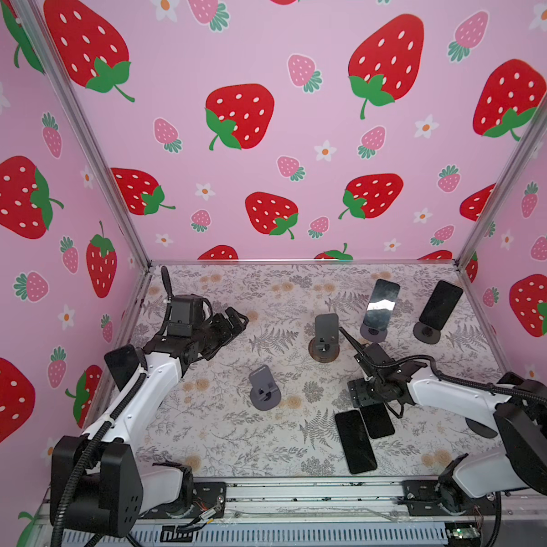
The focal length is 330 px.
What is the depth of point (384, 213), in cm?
111.5
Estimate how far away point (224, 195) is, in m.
1.065
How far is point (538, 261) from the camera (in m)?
0.896
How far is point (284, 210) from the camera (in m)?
1.095
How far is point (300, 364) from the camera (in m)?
0.973
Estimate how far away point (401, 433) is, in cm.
85.0
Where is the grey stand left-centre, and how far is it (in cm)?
(265, 395), 85.9 cm
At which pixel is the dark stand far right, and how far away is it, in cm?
(427, 334), 103.8 cm
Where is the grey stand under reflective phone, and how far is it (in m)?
(373, 334), 1.039 m
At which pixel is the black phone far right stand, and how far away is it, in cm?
(444, 297), 93.4 cm
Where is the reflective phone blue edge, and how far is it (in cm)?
(380, 314), 97.3 cm
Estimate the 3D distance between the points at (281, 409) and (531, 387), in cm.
57.9
